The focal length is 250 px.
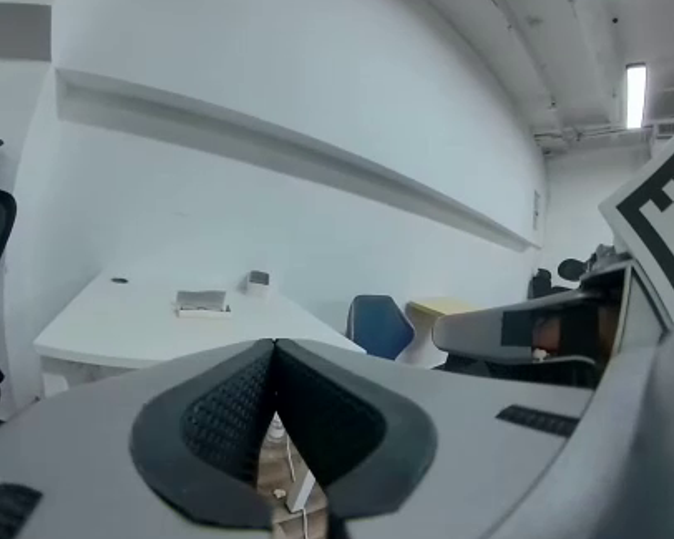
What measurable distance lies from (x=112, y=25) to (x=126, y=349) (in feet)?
3.184

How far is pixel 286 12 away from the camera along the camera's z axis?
68.5cm

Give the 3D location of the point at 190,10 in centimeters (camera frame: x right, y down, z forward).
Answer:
(-46.1, -88.7, 47.2)

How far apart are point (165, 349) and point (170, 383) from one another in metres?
0.473

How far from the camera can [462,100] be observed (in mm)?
1585

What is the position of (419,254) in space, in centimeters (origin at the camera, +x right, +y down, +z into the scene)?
(54.5, -8.9, 168.8)

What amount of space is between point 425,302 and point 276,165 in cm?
137.0

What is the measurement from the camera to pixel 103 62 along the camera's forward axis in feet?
1.225

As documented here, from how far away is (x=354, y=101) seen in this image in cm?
97.5

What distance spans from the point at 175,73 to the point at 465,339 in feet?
3.108

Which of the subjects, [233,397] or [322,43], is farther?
[322,43]

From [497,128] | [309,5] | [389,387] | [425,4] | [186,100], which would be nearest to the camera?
[389,387]

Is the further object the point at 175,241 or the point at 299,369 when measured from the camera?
the point at 175,241

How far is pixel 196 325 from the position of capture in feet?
1.855

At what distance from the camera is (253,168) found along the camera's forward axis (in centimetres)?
89.9

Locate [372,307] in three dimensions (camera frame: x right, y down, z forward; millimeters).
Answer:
(161, 172, 1166)

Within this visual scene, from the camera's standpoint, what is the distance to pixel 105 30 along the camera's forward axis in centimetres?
33.2

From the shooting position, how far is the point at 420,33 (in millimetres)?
1223

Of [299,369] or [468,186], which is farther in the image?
[468,186]

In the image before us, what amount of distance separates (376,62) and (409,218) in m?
0.914

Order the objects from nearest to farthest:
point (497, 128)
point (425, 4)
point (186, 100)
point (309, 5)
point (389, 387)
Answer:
point (389, 387) < point (186, 100) < point (309, 5) < point (425, 4) < point (497, 128)

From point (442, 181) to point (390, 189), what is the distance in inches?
14.70

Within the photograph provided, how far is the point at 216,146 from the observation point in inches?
30.99
